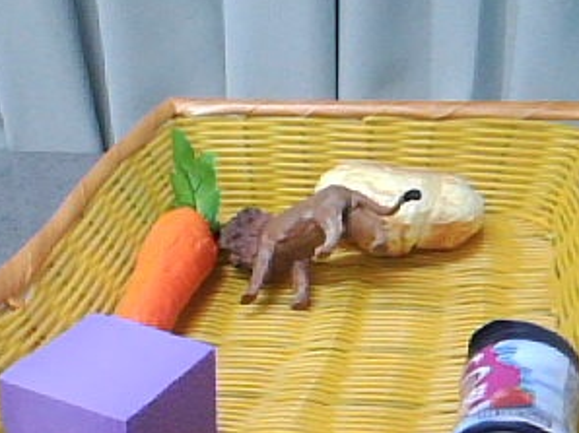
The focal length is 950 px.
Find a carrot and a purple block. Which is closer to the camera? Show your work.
Carrot: at (179, 253), depth: about 50.9 cm
Purple block: at (109, 404), depth: about 33.6 cm
Compare the depths: 33.6 < 50.9
Closer to the camera: purple block
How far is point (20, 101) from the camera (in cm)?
78.2
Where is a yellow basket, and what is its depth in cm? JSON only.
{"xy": [339, 391], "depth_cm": 44.8}
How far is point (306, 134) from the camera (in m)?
0.601
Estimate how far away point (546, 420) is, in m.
0.341
